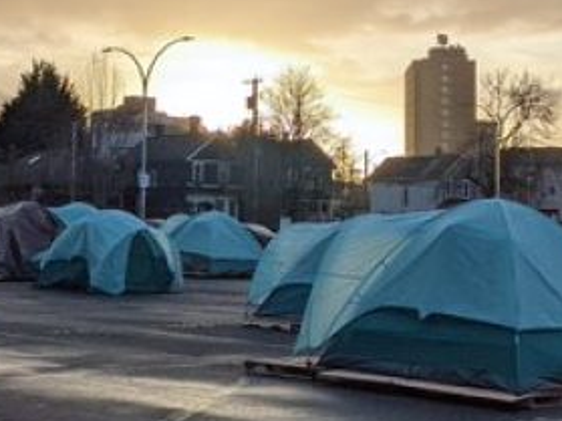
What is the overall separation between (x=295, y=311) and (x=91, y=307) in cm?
694

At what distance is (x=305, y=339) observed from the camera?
55.7 feet

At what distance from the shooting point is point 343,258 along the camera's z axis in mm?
17322

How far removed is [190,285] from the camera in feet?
133

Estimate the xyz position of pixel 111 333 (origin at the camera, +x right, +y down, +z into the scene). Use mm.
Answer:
(-2963, 2137, 22602)

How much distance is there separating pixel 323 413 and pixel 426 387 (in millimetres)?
1731

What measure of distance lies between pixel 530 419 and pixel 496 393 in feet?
2.80

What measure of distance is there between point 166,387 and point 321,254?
417 inches

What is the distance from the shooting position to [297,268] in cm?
2522

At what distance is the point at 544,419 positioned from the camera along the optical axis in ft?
42.8

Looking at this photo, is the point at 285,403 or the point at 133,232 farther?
the point at 133,232

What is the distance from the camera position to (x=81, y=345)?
20138 mm

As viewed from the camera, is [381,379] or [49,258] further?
[49,258]

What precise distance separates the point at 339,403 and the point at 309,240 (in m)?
12.1

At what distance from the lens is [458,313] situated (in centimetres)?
1467

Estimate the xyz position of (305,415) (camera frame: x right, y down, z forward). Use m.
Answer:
(0.24, 2.05, 12.97)

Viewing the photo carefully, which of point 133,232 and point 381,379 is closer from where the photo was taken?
point 381,379

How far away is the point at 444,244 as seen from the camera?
1523 centimetres

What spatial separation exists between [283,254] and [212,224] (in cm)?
2026

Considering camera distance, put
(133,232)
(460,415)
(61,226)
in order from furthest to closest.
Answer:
(61,226) → (133,232) → (460,415)

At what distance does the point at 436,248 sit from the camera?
15.2 metres

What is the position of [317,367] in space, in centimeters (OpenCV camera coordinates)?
(45, 192, 1588)

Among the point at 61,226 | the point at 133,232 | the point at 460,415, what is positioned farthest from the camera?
the point at 61,226
